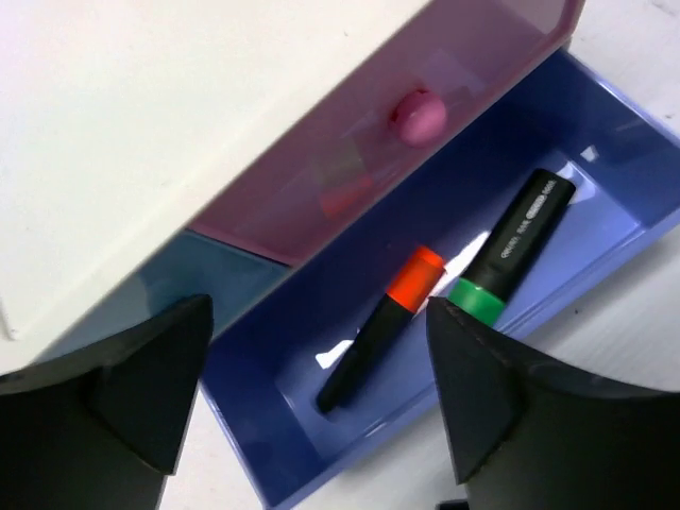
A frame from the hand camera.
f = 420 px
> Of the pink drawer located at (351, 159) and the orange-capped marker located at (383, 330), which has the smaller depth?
The pink drawer.
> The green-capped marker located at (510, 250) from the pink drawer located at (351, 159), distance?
11.6 centimetres.
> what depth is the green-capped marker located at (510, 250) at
21.7 centimetres.
